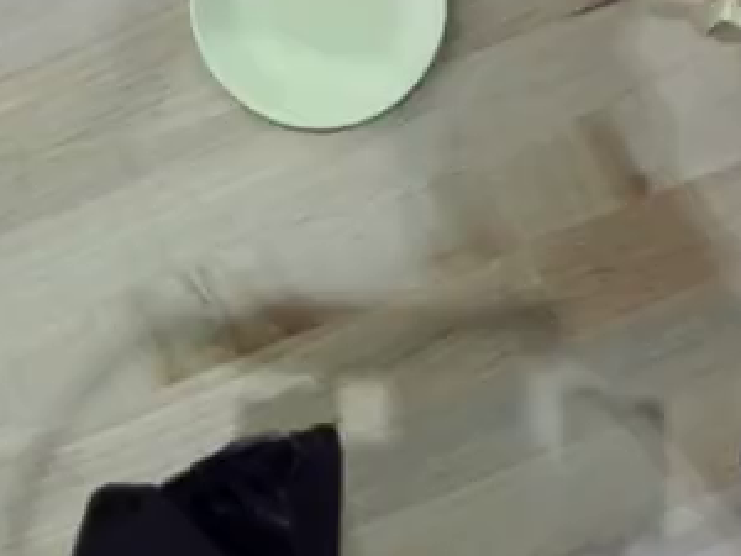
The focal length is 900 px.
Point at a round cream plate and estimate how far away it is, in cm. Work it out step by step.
Position in the image: (317, 1)
Opposite edges: (193, 29), (443, 29)
Apparent size = 443 - 193 = 250 px
True size ~ 11.2 cm
Depth = focal length * true size / apparent size = 900 * 11.2 / 250 = 40.3 cm
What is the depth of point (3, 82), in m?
0.406
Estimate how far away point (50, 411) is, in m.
0.404
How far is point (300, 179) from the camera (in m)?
0.409
